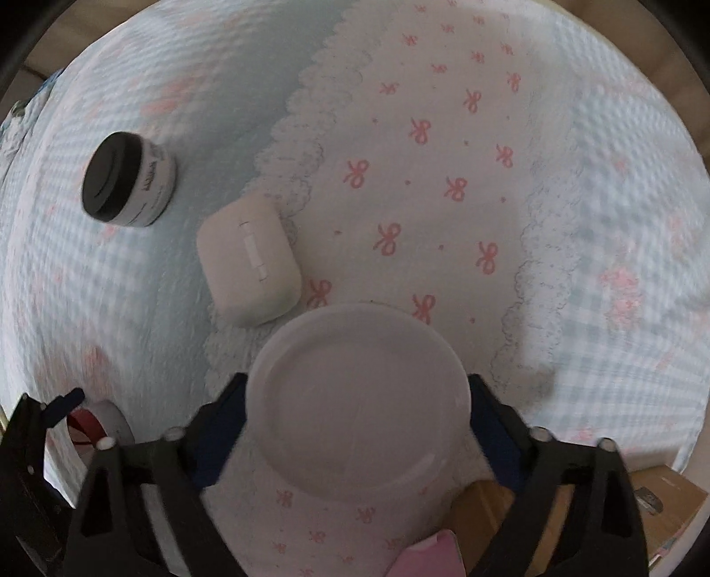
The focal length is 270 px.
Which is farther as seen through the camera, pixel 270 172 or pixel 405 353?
pixel 270 172

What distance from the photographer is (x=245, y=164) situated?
0.351 ft

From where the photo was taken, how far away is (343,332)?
7.7 cm

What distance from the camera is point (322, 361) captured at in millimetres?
77

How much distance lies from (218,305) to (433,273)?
0.293 ft

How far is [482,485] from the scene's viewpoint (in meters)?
0.105

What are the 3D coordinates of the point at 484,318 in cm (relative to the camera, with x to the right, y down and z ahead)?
(5.2, 0.8, 10.2)

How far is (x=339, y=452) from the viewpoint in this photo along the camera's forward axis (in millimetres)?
75

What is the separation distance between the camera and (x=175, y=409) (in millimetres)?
112

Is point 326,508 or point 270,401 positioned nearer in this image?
point 270,401

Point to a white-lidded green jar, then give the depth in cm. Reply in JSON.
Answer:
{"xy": [359, 399], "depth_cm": 7.6}

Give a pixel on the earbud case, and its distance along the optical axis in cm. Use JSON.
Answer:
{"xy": [249, 262], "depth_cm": 10.6}

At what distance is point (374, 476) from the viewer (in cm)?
7.3

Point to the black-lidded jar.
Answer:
[129, 182]

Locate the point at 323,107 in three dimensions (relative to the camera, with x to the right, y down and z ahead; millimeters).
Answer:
(-15, -89, 104)

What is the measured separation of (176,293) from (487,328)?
0.465 ft

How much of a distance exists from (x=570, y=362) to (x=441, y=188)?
10.2 cm

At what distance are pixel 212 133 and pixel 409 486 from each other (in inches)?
6.93

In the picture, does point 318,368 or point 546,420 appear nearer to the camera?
point 318,368

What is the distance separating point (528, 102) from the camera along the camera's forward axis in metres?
0.097
